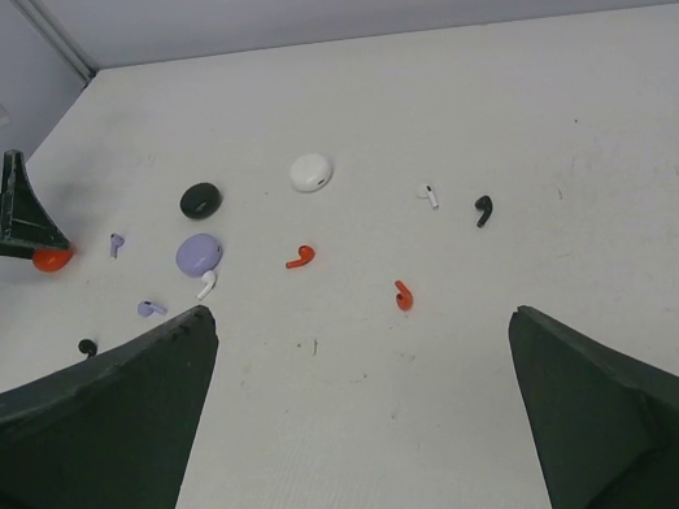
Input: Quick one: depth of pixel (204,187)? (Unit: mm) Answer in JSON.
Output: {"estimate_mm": 607}
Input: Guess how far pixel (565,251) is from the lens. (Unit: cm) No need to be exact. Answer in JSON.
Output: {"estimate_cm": 42}
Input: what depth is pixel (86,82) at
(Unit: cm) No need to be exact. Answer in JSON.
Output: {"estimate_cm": 99}
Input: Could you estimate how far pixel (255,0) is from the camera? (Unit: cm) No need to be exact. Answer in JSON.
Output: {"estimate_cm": 74}
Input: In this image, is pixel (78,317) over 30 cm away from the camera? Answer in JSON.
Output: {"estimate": true}
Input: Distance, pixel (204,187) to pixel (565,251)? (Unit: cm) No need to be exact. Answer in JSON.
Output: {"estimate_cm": 41}
